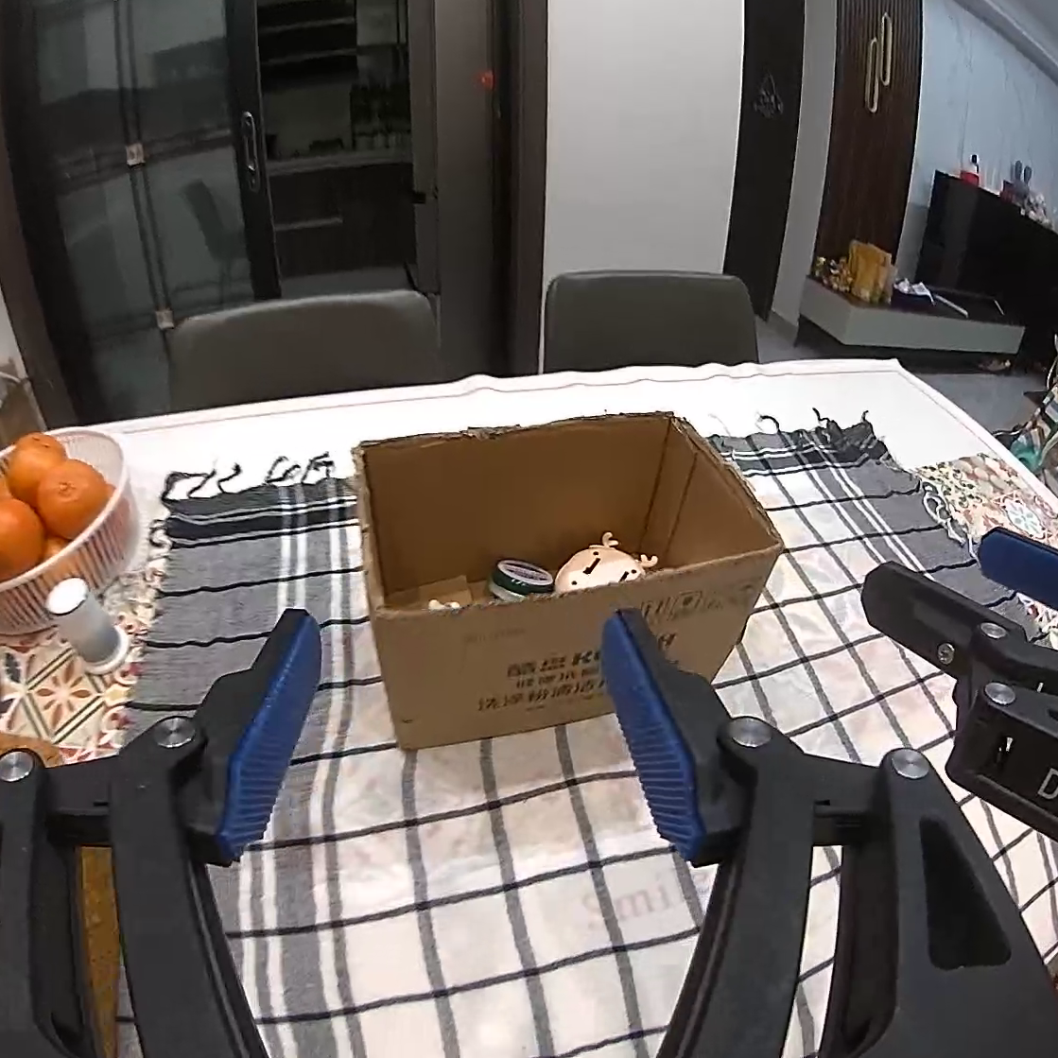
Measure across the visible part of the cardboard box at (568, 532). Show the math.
True span ≈ 20.1 cm
Edges: (554, 422), (593, 716)
Span in the image = √((593 − 554)² + (716 − 422)²) = 297 px
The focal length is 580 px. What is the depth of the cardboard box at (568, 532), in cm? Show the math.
Depth = focal length × true span / span in the image = 580 × 20.1 / 297 = 39.3 cm
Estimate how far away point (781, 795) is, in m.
0.068
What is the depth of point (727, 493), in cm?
34.8
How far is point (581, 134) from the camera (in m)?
1.299
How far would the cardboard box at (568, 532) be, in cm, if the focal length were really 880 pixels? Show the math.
Depth = focal length × true span / span in the image = 880 × 20.1 / 297 = 59.6 cm
